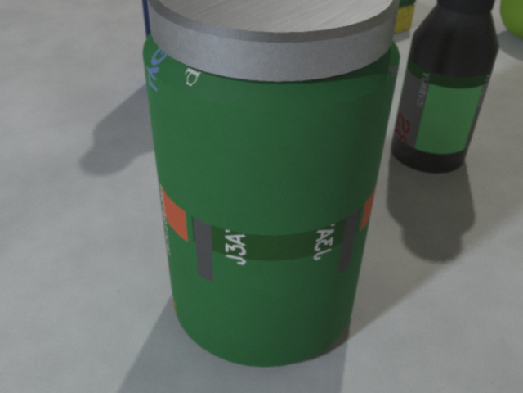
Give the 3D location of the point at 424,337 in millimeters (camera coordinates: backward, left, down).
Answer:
(-250, -73, 64)

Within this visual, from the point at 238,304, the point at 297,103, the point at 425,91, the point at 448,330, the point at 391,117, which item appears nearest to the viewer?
the point at 297,103

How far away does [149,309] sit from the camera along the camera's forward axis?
259mm

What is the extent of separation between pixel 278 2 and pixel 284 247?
0.256ft

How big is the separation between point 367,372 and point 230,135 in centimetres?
13.1

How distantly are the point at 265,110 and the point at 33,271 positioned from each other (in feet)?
0.587

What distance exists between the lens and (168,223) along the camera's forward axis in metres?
0.208

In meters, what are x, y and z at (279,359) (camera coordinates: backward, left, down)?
(-0.227, -0.007, 0.066)

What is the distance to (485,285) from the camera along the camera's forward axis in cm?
27.5

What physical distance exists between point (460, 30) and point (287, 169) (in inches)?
7.14

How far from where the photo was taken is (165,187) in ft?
0.643

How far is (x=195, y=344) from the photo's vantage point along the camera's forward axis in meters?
0.245

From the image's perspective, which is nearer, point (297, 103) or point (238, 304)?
point (297, 103)

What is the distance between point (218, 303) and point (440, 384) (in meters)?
0.101

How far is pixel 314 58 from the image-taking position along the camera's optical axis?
0.487ft

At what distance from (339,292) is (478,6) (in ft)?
0.575

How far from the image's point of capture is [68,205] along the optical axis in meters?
0.316

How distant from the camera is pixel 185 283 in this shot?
0.715 ft

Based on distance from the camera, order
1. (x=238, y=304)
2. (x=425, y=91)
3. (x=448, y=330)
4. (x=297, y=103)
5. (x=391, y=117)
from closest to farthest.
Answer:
(x=297, y=103) → (x=238, y=304) → (x=448, y=330) → (x=425, y=91) → (x=391, y=117)

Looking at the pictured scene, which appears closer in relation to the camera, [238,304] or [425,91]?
[238,304]

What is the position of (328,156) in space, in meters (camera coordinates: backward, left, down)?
(-0.167, -0.020, -0.012)

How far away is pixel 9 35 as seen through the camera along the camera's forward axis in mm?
494
